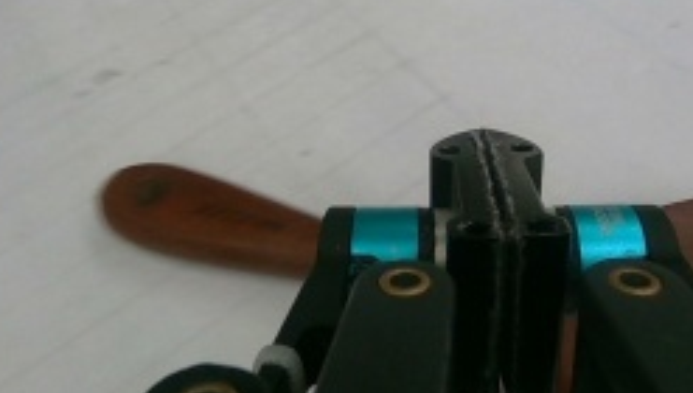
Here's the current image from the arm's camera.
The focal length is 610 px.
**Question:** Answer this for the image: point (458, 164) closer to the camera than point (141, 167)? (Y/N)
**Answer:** Y.

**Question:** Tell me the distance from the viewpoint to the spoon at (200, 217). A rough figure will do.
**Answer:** 16 cm.

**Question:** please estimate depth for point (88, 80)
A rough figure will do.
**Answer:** 22 cm.

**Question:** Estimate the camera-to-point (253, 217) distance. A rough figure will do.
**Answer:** 16 cm.

